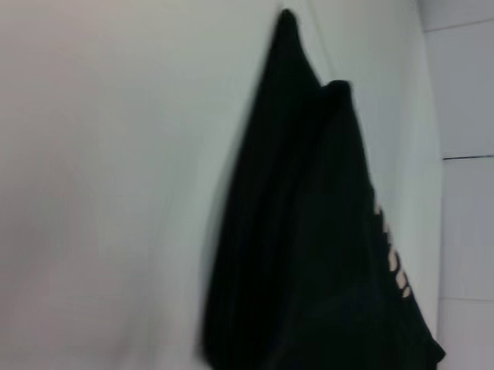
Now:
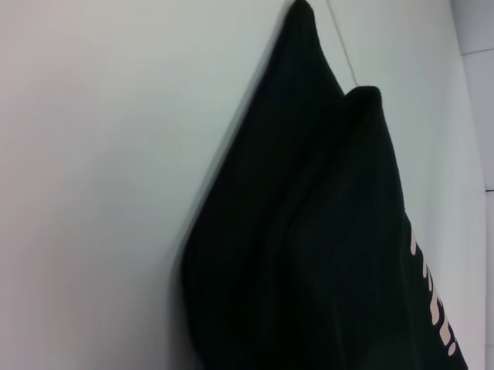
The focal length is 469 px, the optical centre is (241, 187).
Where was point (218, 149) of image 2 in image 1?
[237, 130]
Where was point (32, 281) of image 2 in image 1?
[138, 221]
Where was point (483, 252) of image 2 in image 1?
[439, 214]
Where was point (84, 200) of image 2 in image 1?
[162, 168]
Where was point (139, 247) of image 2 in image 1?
[192, 201]
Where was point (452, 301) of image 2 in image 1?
[410, 256]
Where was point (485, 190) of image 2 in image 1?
[443, 159]
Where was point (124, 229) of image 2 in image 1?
[184, 189]
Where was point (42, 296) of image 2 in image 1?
[143, 231]
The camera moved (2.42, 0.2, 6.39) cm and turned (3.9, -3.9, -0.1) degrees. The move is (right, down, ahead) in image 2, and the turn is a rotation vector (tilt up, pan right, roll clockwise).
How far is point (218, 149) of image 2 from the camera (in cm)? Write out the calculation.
Same point in image 1: (237, 130)
Lens distortion: small
With the camera's turn undone = (237, 130) rotated by (-3.9, 3.9, 0.1) degrees = (269, 162)
Parallax in x = 269 − 218 = 51 px
Pixels from centre = 269 − 241 = 28 px
Depth = (focal length × move right − pixels from centre × move ahead) / parallax = (469 × 2.42 − 28 × 6.39) / 51 = (1134.98 − 178.92) / 51 = 956.06 / 51 = 18.7 cm
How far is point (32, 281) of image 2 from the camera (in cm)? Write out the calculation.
Same point in image 1: (138, 221)
Lens distortion: small
With the camera's turn undone = (138, 221) rotated by (-3.9, 3.9, 0.1) degrees = (170, 253)
Parallax in x = 170 − 32 = 138 px
Pixels from centre = 170 − 241 = -71 px
Depth = (focal length × move right − pixels from centre × move ahead) / parallax = (469 × 2.42 − (-71) × 6.39) / 138 = (1134.98 − (-453.69)) / 138 = 1588.67 / 138 = 11.5 cm
